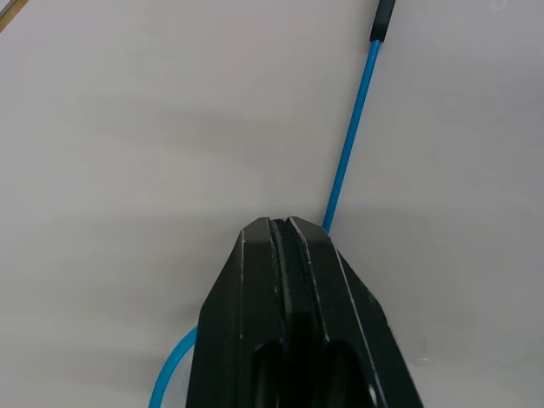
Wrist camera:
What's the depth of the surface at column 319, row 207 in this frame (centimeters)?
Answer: 10.2 centimeters
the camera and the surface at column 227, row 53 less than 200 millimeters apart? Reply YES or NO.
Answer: YES
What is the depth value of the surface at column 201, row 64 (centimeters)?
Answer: 10.7 centimeters
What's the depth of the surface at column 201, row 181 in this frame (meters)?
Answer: 0.108 meters
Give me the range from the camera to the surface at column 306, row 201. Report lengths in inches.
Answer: 4.0 inches
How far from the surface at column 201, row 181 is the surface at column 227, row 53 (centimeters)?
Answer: 4.0 centimeters
